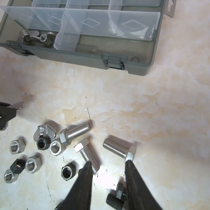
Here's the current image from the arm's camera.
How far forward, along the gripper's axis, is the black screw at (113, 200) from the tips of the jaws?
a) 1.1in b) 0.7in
a
